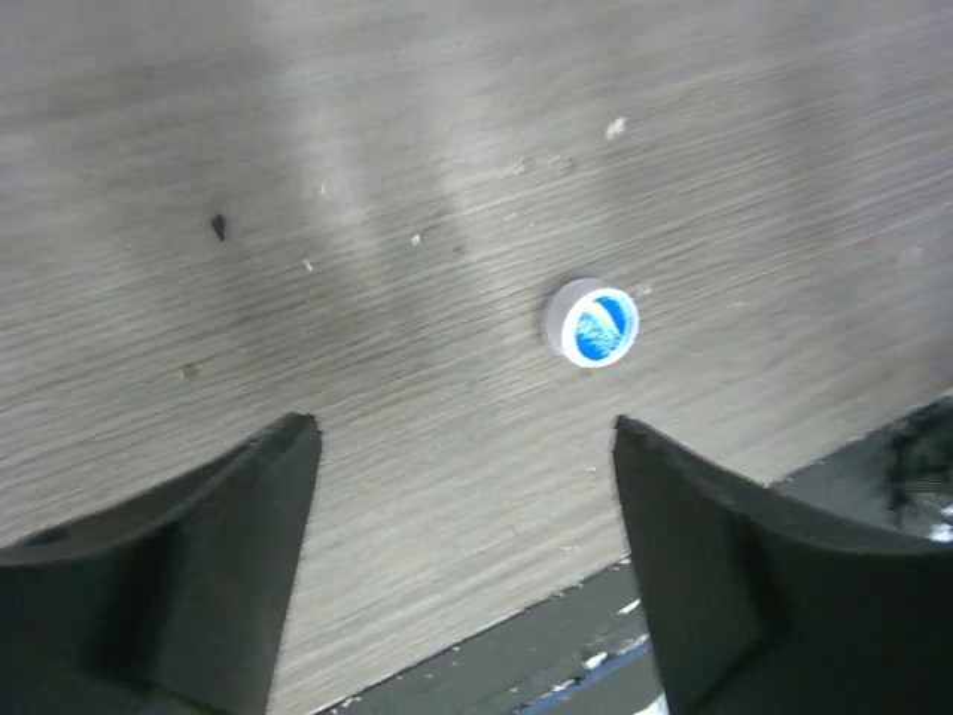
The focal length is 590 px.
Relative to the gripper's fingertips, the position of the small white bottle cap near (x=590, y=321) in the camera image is higher.
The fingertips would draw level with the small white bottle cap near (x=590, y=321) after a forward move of 6.1 cm.
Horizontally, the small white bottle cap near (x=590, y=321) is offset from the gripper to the right.
